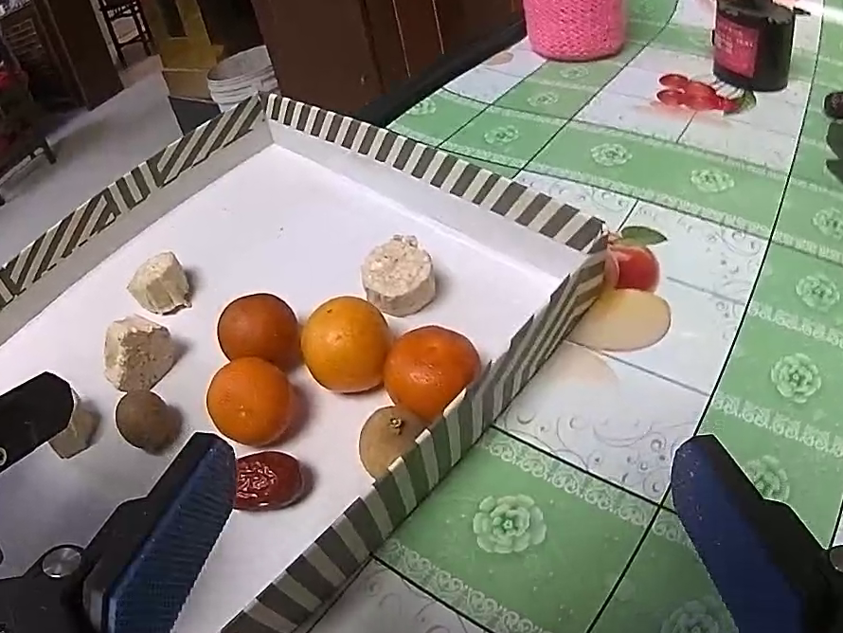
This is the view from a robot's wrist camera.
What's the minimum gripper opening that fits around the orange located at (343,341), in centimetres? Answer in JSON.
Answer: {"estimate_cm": 3}
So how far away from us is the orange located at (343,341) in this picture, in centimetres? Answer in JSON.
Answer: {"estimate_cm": 19}
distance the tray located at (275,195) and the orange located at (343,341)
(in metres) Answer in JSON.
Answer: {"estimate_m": 0.14}
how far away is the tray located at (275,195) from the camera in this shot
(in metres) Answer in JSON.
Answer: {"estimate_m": 0.30}
